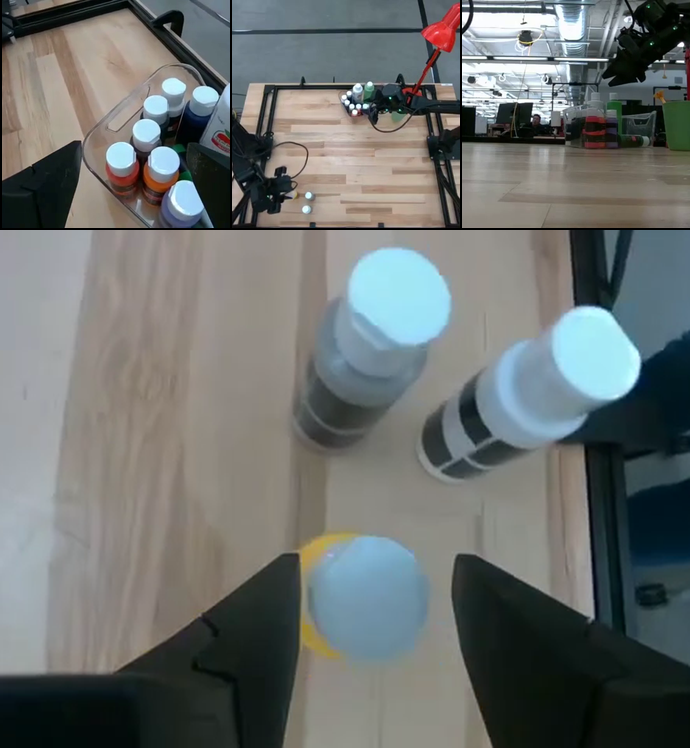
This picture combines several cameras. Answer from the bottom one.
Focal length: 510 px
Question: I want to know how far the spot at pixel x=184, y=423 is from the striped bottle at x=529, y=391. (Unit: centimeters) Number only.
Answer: 13

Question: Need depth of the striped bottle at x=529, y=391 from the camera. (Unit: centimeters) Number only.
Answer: 15

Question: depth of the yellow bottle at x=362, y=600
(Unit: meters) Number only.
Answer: 0.11

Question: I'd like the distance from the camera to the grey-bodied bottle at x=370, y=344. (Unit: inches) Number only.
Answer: 5

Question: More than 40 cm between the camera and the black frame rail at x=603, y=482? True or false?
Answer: false

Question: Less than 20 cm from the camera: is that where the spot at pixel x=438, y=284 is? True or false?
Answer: true

